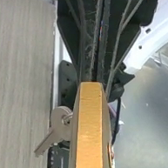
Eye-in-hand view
ok so the padlock seen at (91, 136) and the point at (93, 59), which one is further away from the camera in this shot
point at (93, 59)
The point at (25, 127) and the padlock seen at (91, 136): distance in centimetres?
50.1
Let me know the depth of the point at (25, 127). Use centimetres.
61.4
Out of the point at (146, 138) and the point at (134, 63), which one is the farther away?
point at (146, 138)
Which is nearest the camera out of the point at (71, 31) and the point at (58, 93)?
point at (71, 31)
What depth would a depth sensor at the camera report for the point at (144, 46) in centimetres?
57.4
